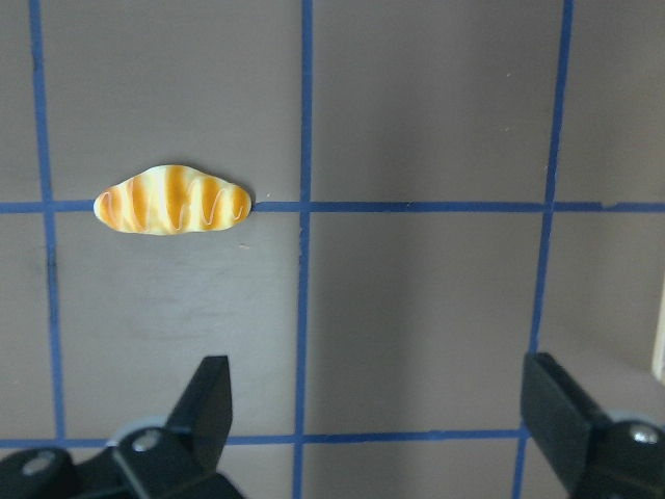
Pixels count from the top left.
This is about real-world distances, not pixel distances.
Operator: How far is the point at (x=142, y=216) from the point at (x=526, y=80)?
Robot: Taking depth into account, the point at (x=142, y=216) and the point at (x=526, y=80) are 37.5 cm apart.
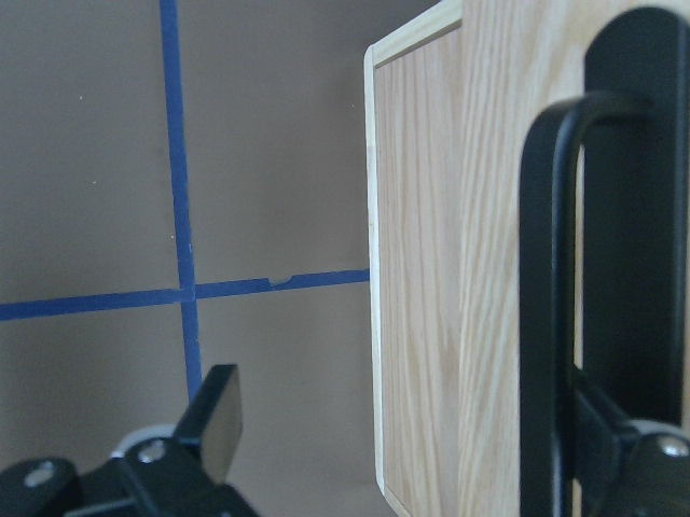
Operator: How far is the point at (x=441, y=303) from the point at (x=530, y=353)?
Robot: Taking depth into account, the point at (x=441, y=303) and the point at (x=530, y=353) are 15.3 cm apart.
